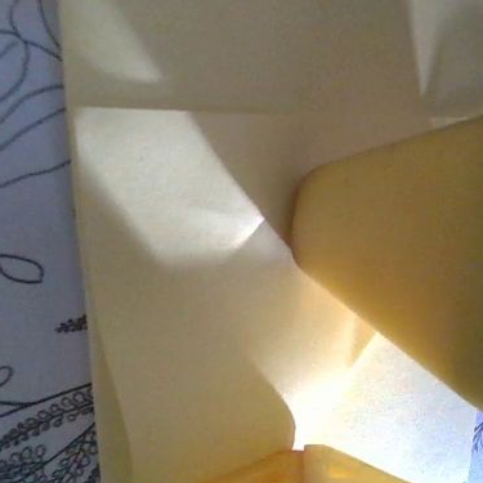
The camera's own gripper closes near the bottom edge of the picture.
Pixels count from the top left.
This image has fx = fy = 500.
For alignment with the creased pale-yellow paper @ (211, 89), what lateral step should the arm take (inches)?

left 0.5

